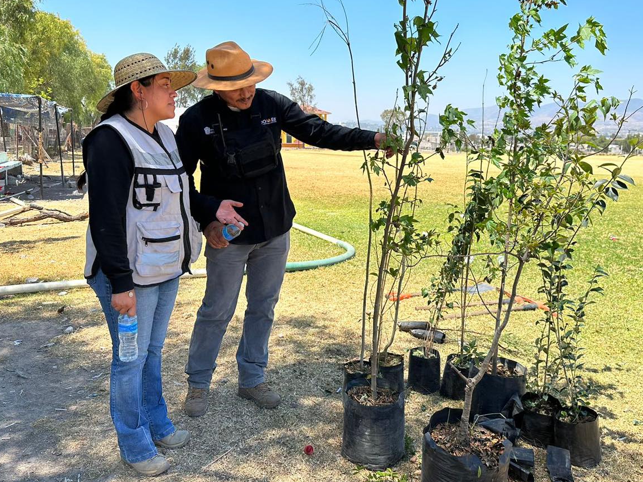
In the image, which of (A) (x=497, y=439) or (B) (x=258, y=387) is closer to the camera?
(A) (x=497, y=439)

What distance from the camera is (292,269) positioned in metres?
7.35

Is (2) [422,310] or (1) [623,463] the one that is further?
(2) [422,310]

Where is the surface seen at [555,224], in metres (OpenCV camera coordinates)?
(1.22, -0.09, 2.76)

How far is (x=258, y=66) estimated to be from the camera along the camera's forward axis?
337 cm

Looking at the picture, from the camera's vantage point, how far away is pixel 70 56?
38.8 metres

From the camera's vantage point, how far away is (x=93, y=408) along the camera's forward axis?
3604 mm

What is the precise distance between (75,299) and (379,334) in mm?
3963

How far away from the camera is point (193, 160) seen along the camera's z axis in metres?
3.31

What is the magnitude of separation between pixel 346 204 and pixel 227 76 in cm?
1218

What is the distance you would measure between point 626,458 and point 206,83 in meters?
3.29

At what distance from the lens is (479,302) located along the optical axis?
618 cm

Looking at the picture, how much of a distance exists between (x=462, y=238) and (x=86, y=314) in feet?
12.4

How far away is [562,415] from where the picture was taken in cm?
314

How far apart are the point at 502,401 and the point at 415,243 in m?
1.25

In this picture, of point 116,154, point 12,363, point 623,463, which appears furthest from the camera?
point 12,363

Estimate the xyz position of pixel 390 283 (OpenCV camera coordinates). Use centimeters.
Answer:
(87, 53, 673)

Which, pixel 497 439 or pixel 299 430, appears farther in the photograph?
pixel 299 430

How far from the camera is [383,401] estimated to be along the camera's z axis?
3.12 metres

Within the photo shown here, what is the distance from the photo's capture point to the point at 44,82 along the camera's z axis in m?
37.7

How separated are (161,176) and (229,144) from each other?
0.69 metres

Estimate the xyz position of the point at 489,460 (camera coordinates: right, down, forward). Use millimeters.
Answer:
(809, 1056, 2611)

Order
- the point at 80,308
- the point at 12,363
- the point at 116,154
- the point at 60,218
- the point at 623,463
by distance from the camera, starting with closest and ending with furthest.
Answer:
the point at 116,154 < the point at 623,463 < the point at 12,363 < the point at 80,308 < the point at 60,218
